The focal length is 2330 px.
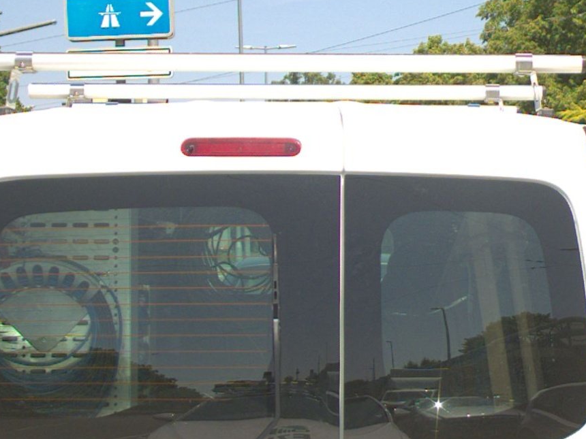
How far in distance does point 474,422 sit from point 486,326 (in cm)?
29

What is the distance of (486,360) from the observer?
4.90 metres

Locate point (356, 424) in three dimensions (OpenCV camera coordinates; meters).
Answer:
(0.12, 0.39, 4.42)

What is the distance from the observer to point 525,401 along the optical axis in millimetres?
4525

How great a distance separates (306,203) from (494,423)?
0.78 meters

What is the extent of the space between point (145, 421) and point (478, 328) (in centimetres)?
99

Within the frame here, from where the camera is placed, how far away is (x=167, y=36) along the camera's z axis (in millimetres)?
26370

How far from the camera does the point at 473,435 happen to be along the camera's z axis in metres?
4.40

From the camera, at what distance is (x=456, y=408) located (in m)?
4.41

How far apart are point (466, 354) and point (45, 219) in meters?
1.24

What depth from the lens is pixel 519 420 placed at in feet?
15.3

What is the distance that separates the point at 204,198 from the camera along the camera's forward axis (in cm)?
444

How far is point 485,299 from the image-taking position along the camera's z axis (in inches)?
191

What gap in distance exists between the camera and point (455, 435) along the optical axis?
173 inches

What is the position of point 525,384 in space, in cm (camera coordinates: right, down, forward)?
(46, 33, 459)

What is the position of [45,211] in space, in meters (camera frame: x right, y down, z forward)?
(-0.48, -0.02, 4.56)
